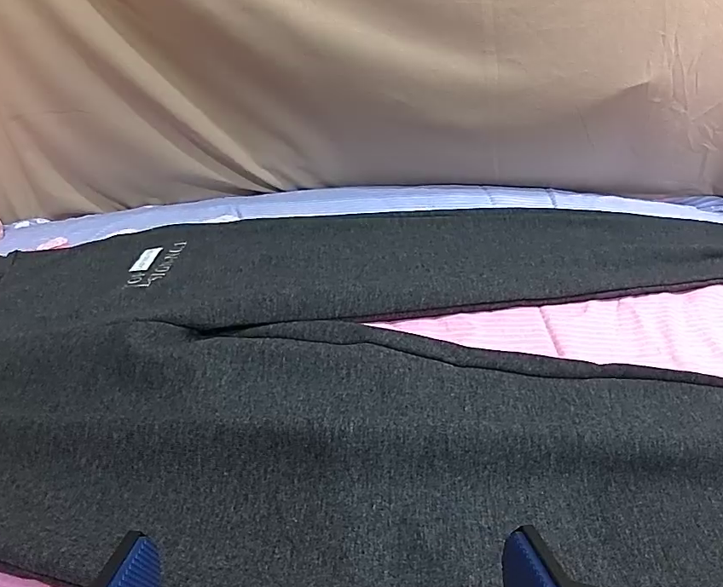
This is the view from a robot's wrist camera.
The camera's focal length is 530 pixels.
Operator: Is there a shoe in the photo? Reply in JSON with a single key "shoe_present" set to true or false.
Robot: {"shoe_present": false}
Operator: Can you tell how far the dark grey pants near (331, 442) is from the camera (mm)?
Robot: 194 millimetres
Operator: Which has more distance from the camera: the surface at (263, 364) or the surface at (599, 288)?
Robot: The surface at (599, 288)
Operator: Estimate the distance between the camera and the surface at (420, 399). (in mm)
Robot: 220 millimetres
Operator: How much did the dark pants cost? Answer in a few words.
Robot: Can't tell from the photo.
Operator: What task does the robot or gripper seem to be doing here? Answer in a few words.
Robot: Probably folding or handling clothing.
